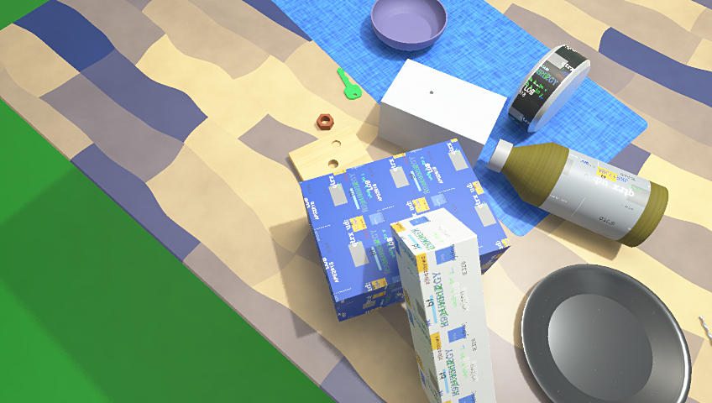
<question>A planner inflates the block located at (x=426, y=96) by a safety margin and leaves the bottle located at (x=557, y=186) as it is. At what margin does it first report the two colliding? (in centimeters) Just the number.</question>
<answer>1.1</answer>
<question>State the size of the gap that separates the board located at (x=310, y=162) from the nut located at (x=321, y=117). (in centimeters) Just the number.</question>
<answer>1.1</answer>
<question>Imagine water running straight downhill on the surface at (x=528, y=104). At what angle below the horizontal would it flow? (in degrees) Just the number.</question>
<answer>73</answer>
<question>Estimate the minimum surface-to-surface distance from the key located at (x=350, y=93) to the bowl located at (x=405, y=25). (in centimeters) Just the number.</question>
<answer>5.5</answer>
